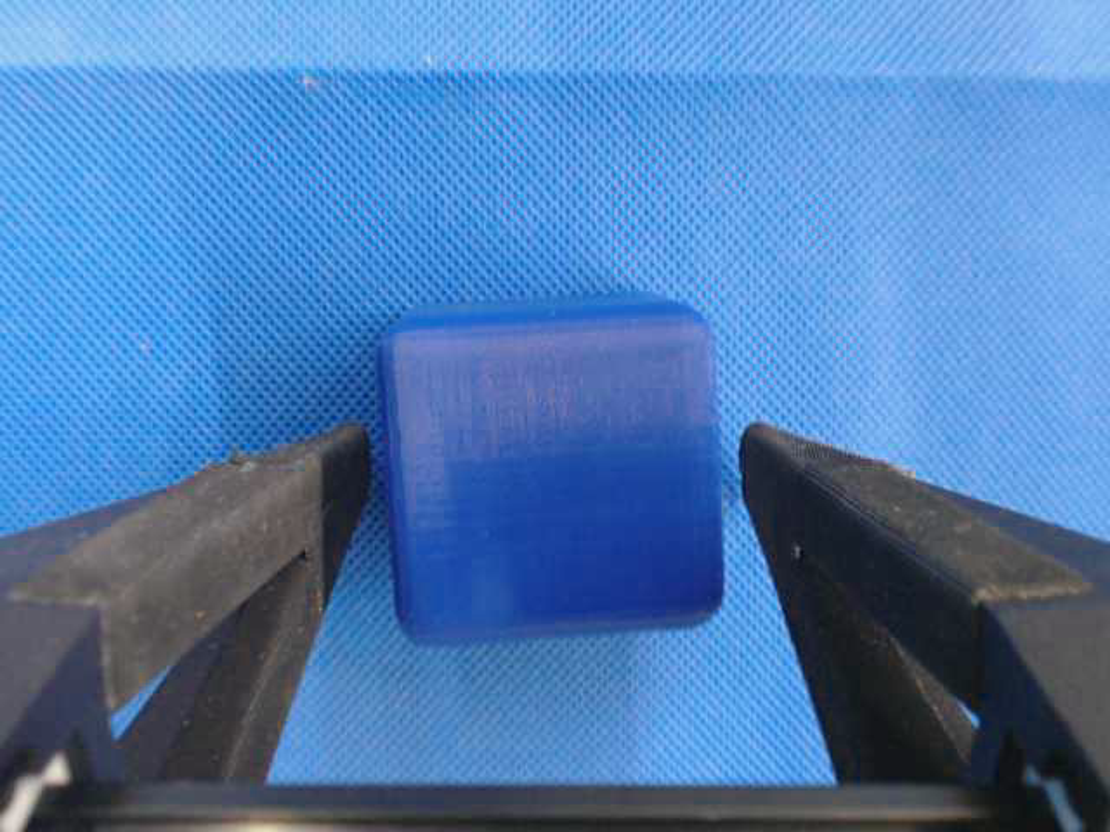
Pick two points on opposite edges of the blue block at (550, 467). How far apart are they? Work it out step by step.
Real size ≈ 4.2 cm
Opposite edges: (387, 480), (721, 455)
Size in pixels = √((721 − 387)² + (480 − 455)²) = 335 px
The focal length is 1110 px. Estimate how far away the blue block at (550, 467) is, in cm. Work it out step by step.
Distance = focal length × real size ÷ size in pixels = 1110 × 4.2 ÷ 335 = 13.9 cm
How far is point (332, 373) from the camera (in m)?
0.172
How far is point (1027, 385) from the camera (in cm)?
17.9
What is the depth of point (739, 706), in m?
0.185
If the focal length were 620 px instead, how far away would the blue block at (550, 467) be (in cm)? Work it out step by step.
Distance = focal length × real size ÷ size in pixels = 620 × 4.2 ÷ 335 = 7.8 cm
